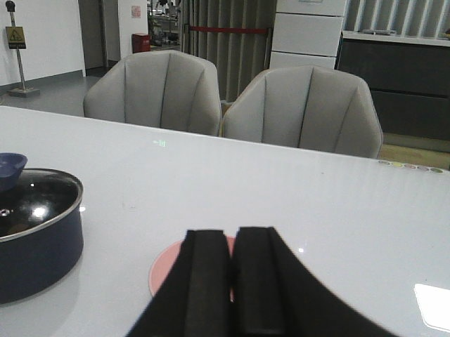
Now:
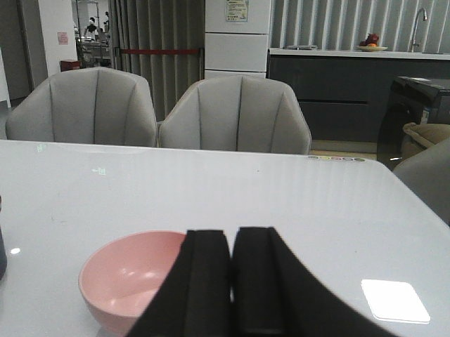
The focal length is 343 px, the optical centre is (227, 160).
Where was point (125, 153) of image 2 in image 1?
[190, 140]
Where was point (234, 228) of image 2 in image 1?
[294, 236]
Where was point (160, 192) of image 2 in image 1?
[222, 187]
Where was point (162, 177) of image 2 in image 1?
[225, 171]
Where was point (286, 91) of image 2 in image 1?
[360, 86]
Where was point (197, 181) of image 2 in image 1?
[258, 178]
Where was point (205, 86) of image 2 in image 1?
[273, 76]
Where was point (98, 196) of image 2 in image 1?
[164, 184]
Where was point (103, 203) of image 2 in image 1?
[168, 192]
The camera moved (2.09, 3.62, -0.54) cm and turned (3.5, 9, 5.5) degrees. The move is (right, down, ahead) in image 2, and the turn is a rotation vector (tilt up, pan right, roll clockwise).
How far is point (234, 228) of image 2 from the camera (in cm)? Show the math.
Same point in image 1: (294, 236)
Lens distortion: small
Corrected for the turn = (294, 236) rotated by (-3.5, -9, -5.5) degrees = (248, 252)
Parallax in y = 252 − 228 = 24 px
Pixels from centre = 252 − 160 = 92 px
Depth = (focal length × move down − pixels from centre × move ahead) / parallax = (343 × 3.62 − 92 × (-0.54)) / 24 = (1241.66 − (-49.68)) / 24 = 1291.34 / 24 = 53.8 cm
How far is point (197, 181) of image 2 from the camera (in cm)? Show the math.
Same point in image 1: (258, 178)
Lens distortion: small
Corrected for the turn = (258, 178) rotated by (-3.5, -9, -5.5) degrees = (207, 199)
Parallax in y = 199 − 181 = 18 px
Pixels from centre = 199 − 160 = 39 px
Depth = (focal length × move down − pixels from centre × move ahead) / parallax = (343 × 3.62 − 39 × (-0.54)) / 18 = (1241.66 − (-21.06)) / 18 = 1262.72 / 18 = 70.2 cm
